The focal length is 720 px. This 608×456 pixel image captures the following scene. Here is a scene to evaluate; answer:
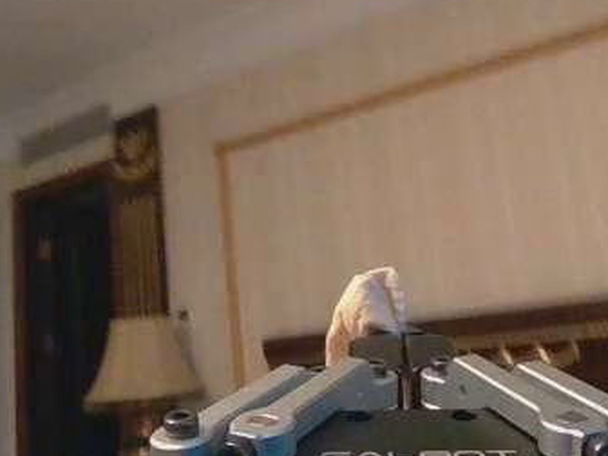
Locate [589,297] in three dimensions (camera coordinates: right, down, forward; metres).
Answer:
(0.830, 0.203, 2.036)

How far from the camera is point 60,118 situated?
12.243 feet

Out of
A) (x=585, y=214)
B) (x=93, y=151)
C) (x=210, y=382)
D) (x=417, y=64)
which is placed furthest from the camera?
(x=93, y=151)

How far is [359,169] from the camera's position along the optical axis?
8.421 feet

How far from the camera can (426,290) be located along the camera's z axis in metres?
2.37

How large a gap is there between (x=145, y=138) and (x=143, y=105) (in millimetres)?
165

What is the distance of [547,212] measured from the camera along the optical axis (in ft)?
7.01

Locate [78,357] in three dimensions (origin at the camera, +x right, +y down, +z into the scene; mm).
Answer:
(-1118, 642, 3704)

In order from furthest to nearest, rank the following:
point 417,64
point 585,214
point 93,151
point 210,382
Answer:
point 93,151 → point 210,382 → point 417,64 → point 585,214

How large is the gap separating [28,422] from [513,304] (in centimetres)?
262.1

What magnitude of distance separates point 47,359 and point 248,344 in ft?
4.76

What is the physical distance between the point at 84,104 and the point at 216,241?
1.17 metres

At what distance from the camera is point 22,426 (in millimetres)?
3711

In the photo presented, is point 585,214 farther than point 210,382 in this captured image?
No

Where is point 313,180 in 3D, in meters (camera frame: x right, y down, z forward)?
(0.041, -0.182, 2.695)

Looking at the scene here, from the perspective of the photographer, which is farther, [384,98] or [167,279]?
[167,279]

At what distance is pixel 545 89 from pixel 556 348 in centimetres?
78.9

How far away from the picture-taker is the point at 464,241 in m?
2.30

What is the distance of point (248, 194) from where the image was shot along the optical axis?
2.89m

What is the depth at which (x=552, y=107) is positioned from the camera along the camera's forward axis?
2.14 m

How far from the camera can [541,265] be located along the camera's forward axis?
2.13m

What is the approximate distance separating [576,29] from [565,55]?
0.274 ft
